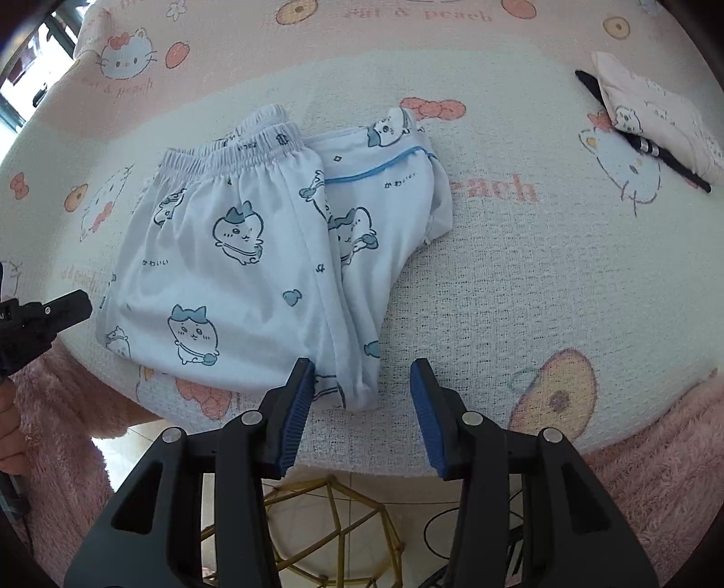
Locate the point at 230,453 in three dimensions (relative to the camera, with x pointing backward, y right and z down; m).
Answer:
(-0.061, -0.036, 0.042)

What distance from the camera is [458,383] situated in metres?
0.136

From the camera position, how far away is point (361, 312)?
133 mm

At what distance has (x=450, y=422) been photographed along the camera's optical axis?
0.079 m

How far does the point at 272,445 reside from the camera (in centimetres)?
7.0

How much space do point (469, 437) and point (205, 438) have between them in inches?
3.22

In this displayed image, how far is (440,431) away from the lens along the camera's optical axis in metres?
0.077

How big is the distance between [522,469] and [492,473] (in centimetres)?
2.0

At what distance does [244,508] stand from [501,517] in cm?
5.6

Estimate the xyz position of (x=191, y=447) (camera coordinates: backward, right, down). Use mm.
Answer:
(-67, -53, 46)

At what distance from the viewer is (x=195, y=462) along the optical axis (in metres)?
0.063

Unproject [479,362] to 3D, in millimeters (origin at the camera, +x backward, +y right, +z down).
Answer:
(-137, 63, 33)

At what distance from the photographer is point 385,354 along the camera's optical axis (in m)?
0.146

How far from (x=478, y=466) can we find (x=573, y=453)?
0.034 metres

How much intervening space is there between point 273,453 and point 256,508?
0.021 meters

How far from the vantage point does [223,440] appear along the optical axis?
66mm

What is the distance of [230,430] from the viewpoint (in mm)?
70
